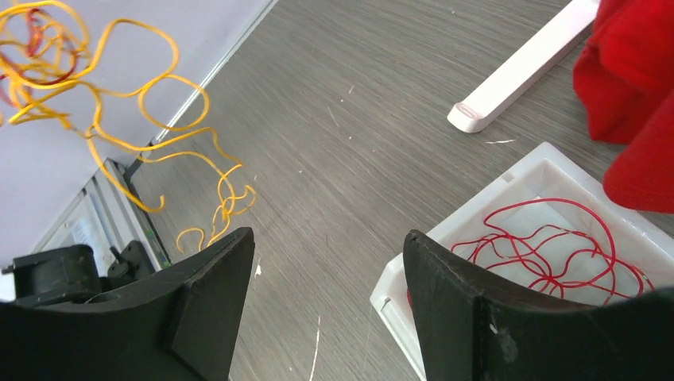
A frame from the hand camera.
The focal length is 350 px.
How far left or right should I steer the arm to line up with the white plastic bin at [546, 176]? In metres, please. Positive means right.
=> +0.151
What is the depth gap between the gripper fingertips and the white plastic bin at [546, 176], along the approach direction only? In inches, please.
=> 3.1
